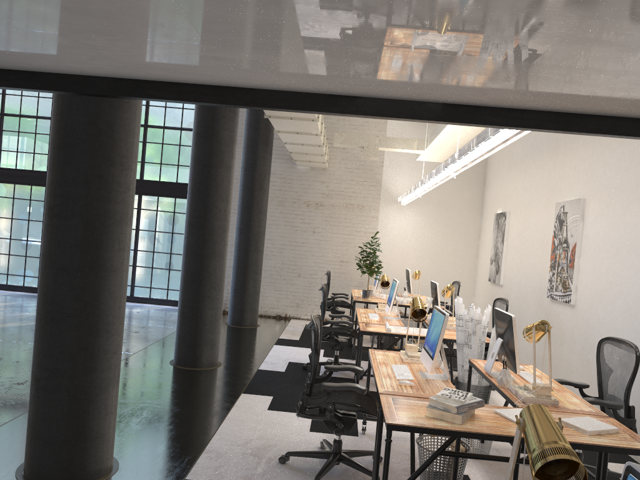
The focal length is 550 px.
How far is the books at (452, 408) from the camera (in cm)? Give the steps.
Opposite edges: (428, 404), (484, 405)
Physical size ≈ 30.7 cm
Apparent size = sqrt((484 - 428)^2 + (405 - 404)^2) = 56 px
Depth = focal length * physical size / apparent size = 550 * 30.7 / 56 = 301.5 cm
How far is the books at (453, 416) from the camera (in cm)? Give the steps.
Opposite edges: (426, 410), (474, 414)
Physical size ≈ 26.5 cm
Apparent size = sqrt((474 - 426)^2 + (414 - 410)^2) = 48 px
Depth = focal length * physical size / apparent size = 550 * 26.5 / 48 = 303.6 cm
